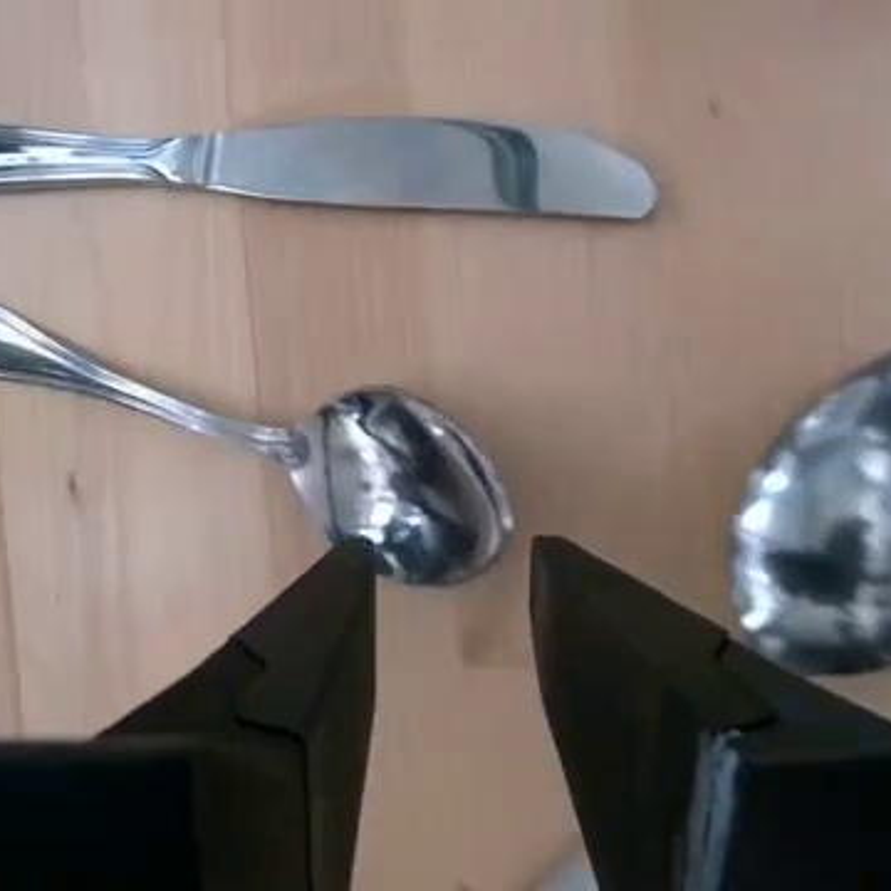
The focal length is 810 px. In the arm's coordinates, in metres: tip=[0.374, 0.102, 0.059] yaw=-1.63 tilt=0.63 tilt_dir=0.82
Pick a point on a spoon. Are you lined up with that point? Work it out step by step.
Spoon: pixel (887, 506)
Going straight down, the gripper lands at: (576, 547)
Error right in the image ≈ 0.052 m
Error up in the image ≈ 0.010 m
Image right, in the arm's axes = (cos(yaw), sin(yaw)) = (cos(-1.63), sin(-1.63)) = (-0.059, -0.998)
Image up, in the arm's axes = (-sin(yaw), cos(yaw)) = (0.998, -0.059)
Move = error right × image right + error up × image up = 0.052 × (-0.059, -0.998) + 0.010 × (0.998, -0.059) = (0.007, -0.052) m
Target = tip + move = (0.374, 0.102) + (0.007, -0.052) = (0.381, 0.050) m
Length of the move = √(0.007² + (-0.052)²) = 0.052 m
Lined up (within 0.02 m)? 0.052 ≥ 0.02, so no
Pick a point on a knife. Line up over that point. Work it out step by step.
Knife: pixel (360, 162)
Going straight down, the gripper lands at: (576, 547)
Error right in the image ≈ -0.044 m
Error up in the image ≈ 0.082 m
Image right, in the arm's axes = (cos(yaw), sin(yaw)) = (cos(-1.63), sin(-1.63)) = (-0.059, -0.998)
Image up, in the arm's axes = (-sin(yaw), cos(yaw)) = (0.998, -0.059)
Move = error right × image right + error up × image up = -0.044 × (-0.059, -0.998) + 0.082 × (0.998, -0.059) = (0.084, 0.039) m
Target = tip + move = (0.374, 0.102) + (0.084, 0.039) = (0.458, 0.141) m
Length of the move = √(0.084² + 0.039²) = 0.093 m
Lined up to begin with (within 0.02 m)? 0.093 ≥ 0.02, so no
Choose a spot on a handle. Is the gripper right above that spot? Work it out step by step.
Handle: pixel (23, 355)
Going straight down, the gripper lands at: (576, 547)
Error right in the image ≈ -0.153 m
Error up in the image ≈ 0.046 m
Image right, in the arm's axes = (cos(yaw), sin(yaw)) = (cos(-1.63), sin(-1.63)) = (-0.059, -0.998)
Image up, in the arm's axes = (-sin(yaw), cos(yaw)) = (0.998, -0.059)
Move = error right × image right + error up × image up = -0.153 × (-0.059, -0.998) + 0.046 × (0.998, -0.059) = (0.055, 0.150) m
Target = tip + move = (0.374, 0.102) + (0.055, 0.150) = (0.429, 0.252) m
Length of the move = √(0.055² + 0.150²) = 0.160 m
Lined up (within 0.02 m)? 0.160 ≥ 0.02, so no
